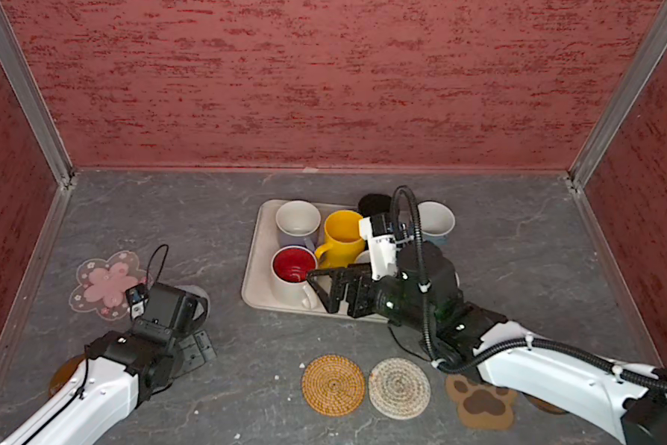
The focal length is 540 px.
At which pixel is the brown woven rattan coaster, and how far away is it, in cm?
(333, 385), 91.8 cm
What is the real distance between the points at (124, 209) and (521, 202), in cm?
87.0
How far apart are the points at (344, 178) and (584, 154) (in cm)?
53.9
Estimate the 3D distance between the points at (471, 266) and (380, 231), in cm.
41.1
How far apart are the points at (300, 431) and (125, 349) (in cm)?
38.1
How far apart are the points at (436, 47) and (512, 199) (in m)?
0.392
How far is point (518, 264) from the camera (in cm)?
108.4
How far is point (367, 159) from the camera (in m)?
1.255
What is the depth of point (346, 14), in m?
0.962
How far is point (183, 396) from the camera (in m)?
0.911
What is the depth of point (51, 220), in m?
1.213
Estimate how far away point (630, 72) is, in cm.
104.4
